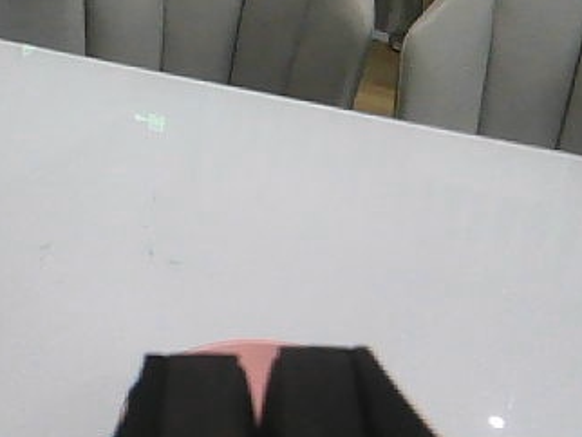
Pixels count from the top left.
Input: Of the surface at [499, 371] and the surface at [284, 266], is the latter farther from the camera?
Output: yes
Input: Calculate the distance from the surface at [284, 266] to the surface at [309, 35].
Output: Best guess: 2.6 ft.
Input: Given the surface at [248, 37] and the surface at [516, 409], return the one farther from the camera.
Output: That's the surface at [248, 37].
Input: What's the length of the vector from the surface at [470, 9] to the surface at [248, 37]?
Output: Straight line: 1.2 ft.
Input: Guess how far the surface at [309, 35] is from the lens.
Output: 4.5 ft, roughly.
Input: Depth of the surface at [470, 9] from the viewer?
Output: 4.2 ft, roughly.
